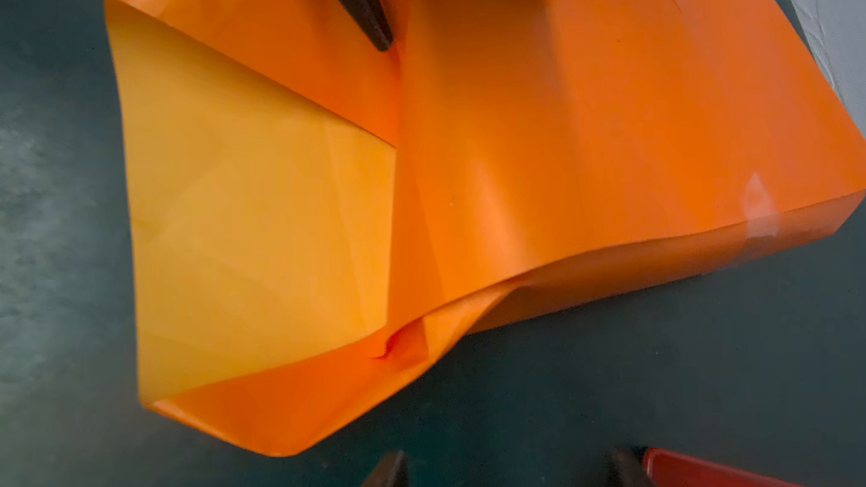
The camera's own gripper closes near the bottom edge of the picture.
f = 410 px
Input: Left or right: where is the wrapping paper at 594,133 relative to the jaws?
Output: right
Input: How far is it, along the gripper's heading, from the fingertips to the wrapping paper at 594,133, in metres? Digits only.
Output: 0.059
